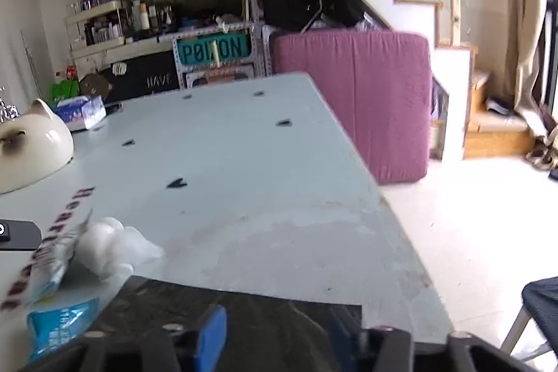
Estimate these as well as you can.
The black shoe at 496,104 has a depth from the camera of 2.03 m.
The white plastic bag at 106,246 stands 0.04 m high.
